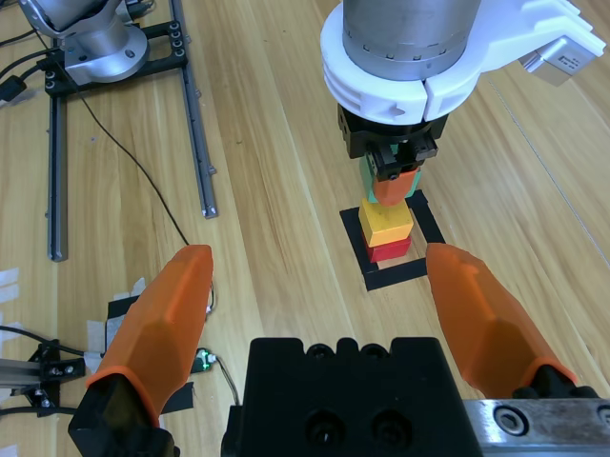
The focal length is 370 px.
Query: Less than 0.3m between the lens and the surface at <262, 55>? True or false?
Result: False
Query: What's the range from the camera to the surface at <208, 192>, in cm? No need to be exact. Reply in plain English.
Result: From the lens, the surface at <208, 192> is about 45cm away.
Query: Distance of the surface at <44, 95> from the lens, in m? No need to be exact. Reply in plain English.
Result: The depth of the surface at <44, 95> is 0.55m.
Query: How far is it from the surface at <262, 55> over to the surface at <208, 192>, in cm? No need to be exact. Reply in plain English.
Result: The vector from the surface at <262, 55> to the surface at <208, 192> has a length of 25cm.
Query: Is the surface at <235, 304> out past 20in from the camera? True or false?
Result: False
